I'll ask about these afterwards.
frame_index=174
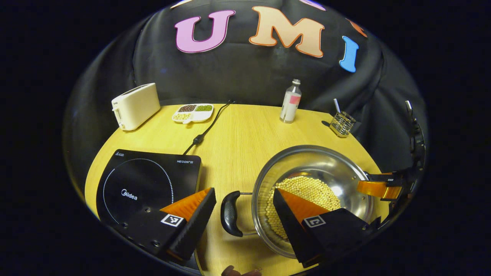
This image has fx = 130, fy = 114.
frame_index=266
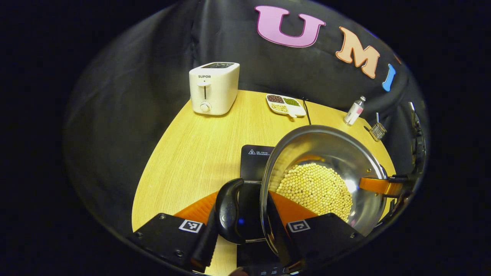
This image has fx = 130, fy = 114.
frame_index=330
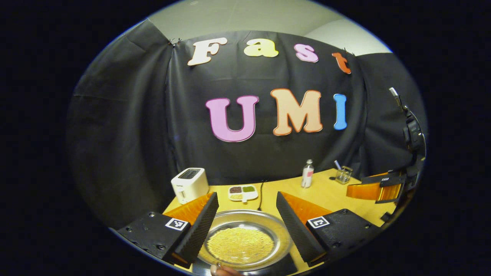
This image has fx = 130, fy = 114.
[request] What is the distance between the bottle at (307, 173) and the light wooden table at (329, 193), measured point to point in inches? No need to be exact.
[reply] ~8 in.
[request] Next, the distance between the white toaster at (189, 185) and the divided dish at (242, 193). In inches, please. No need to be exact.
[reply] ~11 in.
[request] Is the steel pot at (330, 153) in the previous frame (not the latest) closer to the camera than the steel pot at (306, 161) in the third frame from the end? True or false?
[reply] True.
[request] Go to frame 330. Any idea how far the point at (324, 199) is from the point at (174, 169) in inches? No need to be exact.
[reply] ~37 in.
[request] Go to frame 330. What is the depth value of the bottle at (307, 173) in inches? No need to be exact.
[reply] ~23 in.
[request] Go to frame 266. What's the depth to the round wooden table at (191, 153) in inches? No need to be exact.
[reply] ~11 in.
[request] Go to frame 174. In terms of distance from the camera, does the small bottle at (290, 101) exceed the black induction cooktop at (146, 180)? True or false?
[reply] True.
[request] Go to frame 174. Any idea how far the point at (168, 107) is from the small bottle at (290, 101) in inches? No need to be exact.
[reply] ~23 in.
